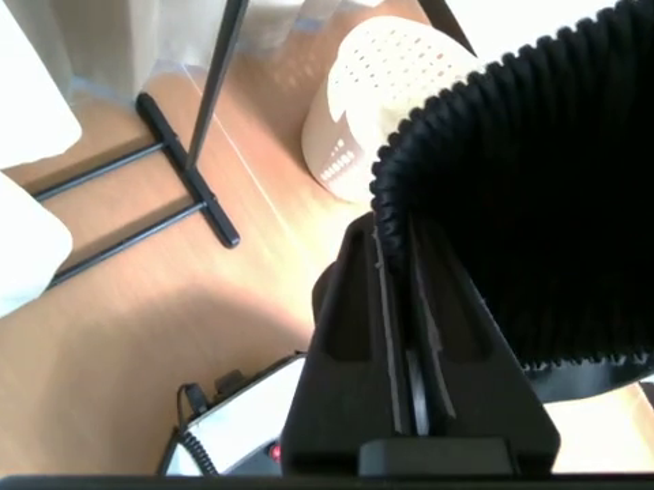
Is the gap between the camera and the spot at (72, 377) smaller than 60 inches? Reply YES or NO.
YES
Is the distance from the camera to the spot at (18, 93) smaller than the distance from the camera to the spot at (126, 425)? Reply YES or NO.
YES
Which lies at the greater depth: the spot at (33, 132) or the spot at (138, 102)?
the spot at (138, 102)
